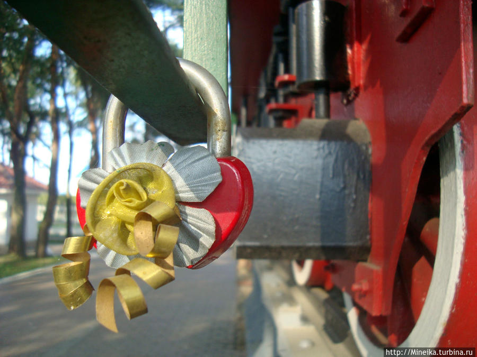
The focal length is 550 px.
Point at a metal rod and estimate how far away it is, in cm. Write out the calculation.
Pixel: (322, 102)
Opposite edges: (321, 118), (324, 85)
Span in the image = sqrt((324 - 321)^2 + (118 - 85)^2) = 33 px
Physical span: about 7.5 cm
Distance = focal length * physical span / span in the image = 550 * 7.5 / 33 = 125.0 cm
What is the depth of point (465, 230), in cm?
80.4
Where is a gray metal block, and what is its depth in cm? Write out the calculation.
Pixel: (307, 190)
Opposite edges: (299, 258), (315, 119)
Span in the image = sqrt((315 - 299)^2 + (258 - 119)^2) = 140 px
Physical span: about 26.2 cm
Distance = focal length * physical span / span in the image = 550 * 26.2 / 140 = 102.9 cm
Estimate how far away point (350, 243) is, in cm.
101.9
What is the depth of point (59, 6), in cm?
53.9
